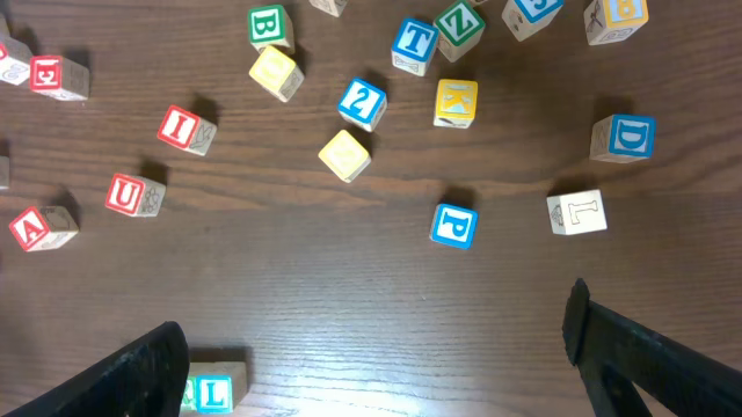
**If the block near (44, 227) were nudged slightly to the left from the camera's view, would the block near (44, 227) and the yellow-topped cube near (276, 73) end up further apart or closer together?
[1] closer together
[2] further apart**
2

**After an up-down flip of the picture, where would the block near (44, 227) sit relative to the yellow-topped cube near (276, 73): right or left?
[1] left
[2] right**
1

